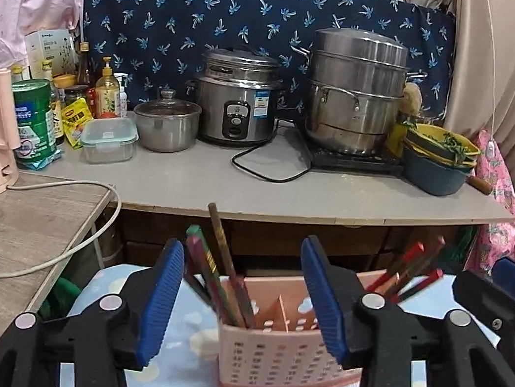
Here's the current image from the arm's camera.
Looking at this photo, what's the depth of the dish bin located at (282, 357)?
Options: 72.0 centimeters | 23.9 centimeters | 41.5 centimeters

23.9 centimeters

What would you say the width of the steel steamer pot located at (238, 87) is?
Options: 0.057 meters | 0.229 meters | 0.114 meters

0.229 meters

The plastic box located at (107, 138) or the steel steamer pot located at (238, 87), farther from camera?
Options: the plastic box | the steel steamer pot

the steel steamer pot

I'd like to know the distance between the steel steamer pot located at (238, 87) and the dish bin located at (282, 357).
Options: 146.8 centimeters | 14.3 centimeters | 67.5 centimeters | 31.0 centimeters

67.5 centimeters

